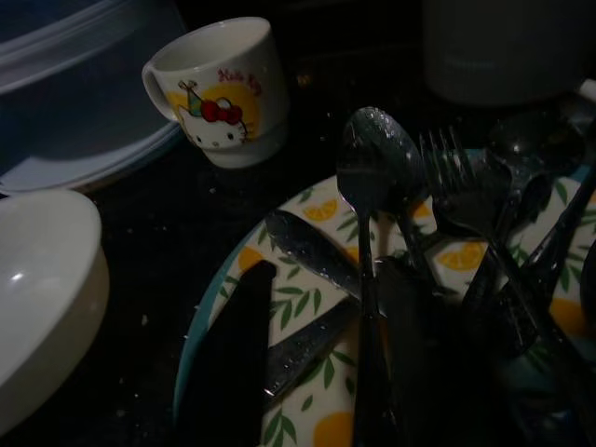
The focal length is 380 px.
the plate @ [280, 307] camera range: 16.9 cm
the mug @ [219, 89] range from camera: 23.7 cm
range to point [20, 208]: 22.9 cm
point [326, 417] distance from viewpoint: 13.1 cm
closer one (point [289, 291], point [260, 40]): point [289, 291]
sensor-to-point [35, 86] distance: 26.3 cm
